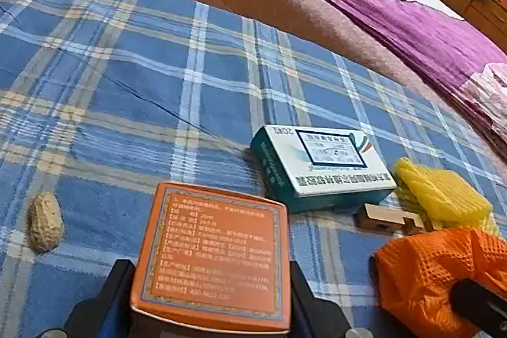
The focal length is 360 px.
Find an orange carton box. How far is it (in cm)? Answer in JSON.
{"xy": [210, 292], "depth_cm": 9.5}
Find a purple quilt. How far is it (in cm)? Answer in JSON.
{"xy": [437, 58], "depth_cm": 72.8}
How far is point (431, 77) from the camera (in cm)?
71.4
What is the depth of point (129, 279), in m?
0.10
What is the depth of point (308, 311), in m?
0.09
